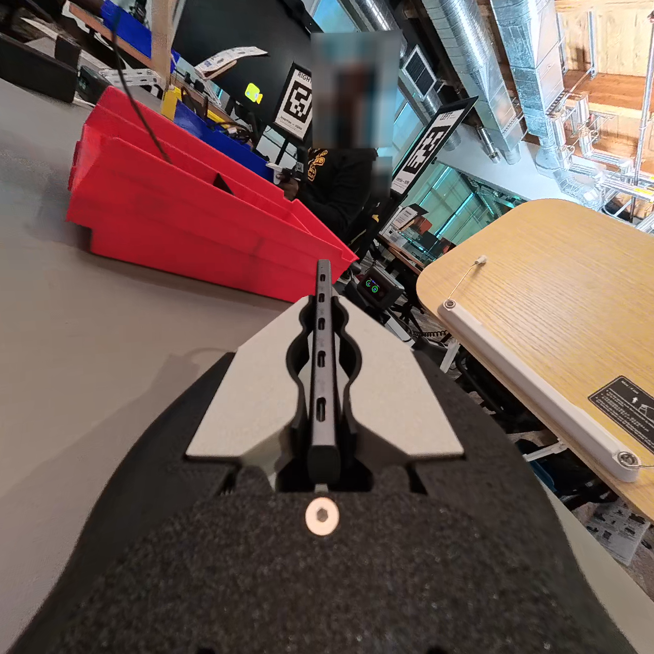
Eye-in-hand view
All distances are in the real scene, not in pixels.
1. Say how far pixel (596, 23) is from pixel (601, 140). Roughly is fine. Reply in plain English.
184 centimetres
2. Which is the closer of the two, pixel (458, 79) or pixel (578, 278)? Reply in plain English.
Pixel (578, 278) sits closer.
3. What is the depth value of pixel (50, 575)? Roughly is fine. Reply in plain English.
Maybe 10 centimetres.
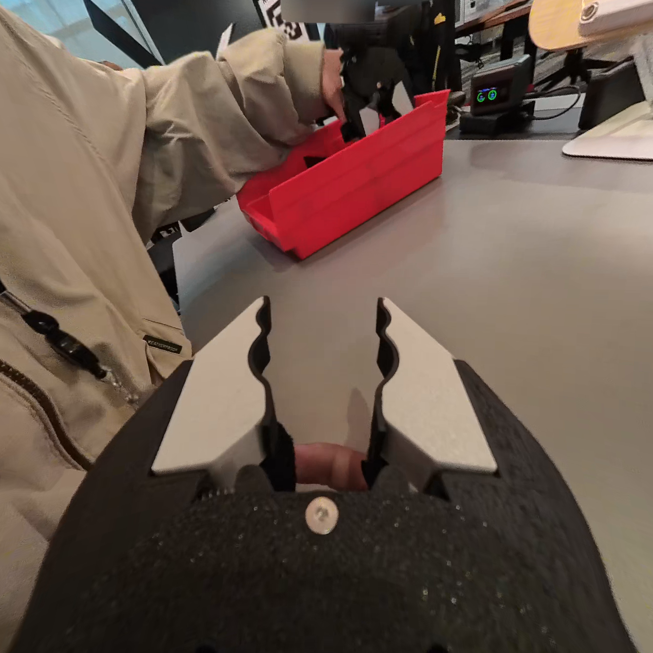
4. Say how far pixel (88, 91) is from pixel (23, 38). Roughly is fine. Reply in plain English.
5 centimetres
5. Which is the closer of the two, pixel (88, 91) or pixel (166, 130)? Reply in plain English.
Pixel (88, 91) sits closer.
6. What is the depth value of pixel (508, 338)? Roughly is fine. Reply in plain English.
Maybe 20 centimetres.
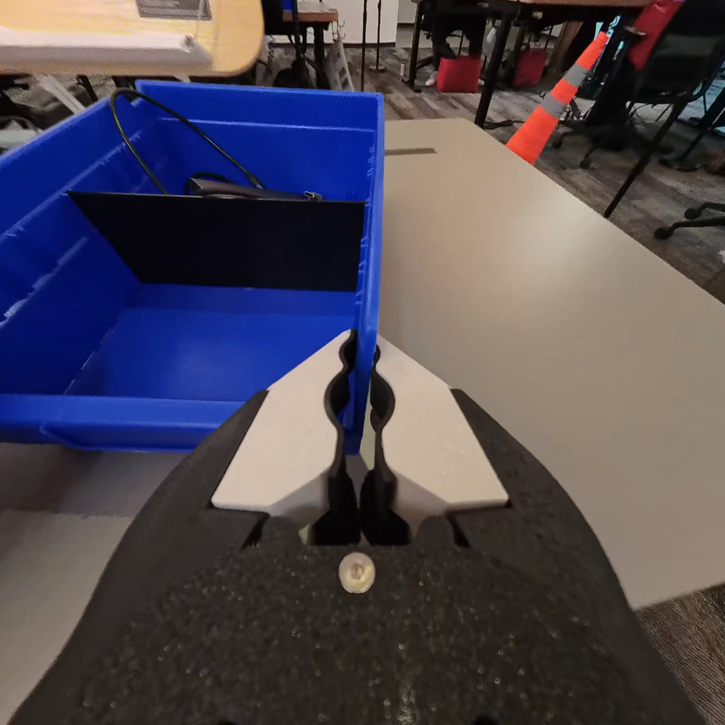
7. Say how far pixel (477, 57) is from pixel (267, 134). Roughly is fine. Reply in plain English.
447 centimetres
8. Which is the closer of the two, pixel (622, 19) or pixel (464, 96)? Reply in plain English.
Pixel (622, 19) sits closer.
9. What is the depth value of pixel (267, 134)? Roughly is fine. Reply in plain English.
Maybe 28 centimetres.
